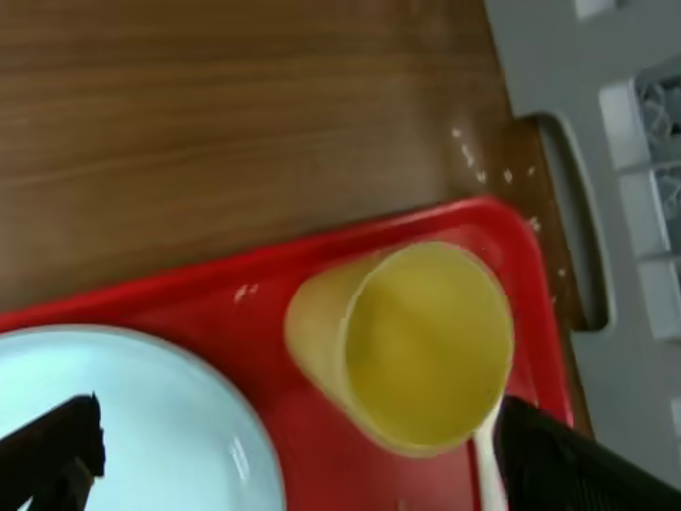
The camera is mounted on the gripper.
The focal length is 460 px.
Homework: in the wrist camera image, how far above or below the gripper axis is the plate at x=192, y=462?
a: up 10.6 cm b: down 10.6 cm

b

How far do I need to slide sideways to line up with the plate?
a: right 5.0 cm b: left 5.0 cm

b

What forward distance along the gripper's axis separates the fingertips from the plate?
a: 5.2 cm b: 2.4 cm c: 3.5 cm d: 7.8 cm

d

